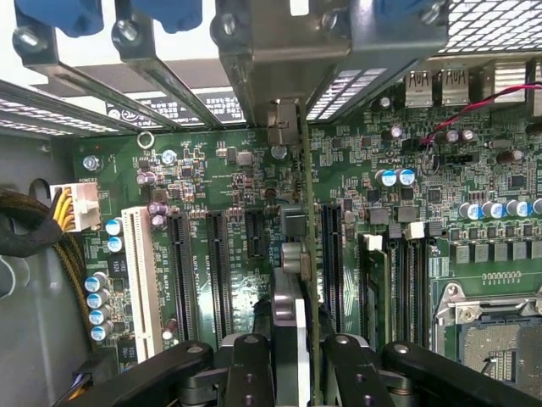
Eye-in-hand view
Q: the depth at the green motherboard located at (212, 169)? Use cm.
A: 17.8
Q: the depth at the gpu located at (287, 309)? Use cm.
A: 11.6
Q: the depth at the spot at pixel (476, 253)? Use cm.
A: 17.6
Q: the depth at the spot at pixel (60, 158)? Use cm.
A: 17.4
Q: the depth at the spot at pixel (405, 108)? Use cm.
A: 16.2
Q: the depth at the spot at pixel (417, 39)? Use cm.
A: 6.7
